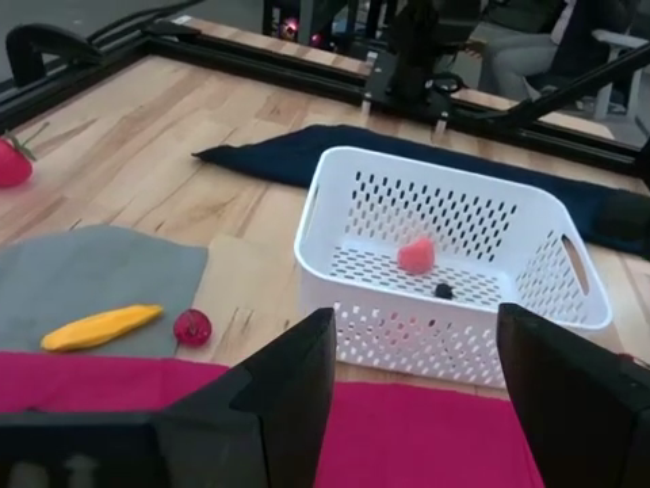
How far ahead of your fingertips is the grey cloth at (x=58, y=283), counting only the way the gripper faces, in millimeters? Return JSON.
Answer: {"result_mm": 161}
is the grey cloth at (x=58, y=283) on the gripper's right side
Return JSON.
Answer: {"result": false}
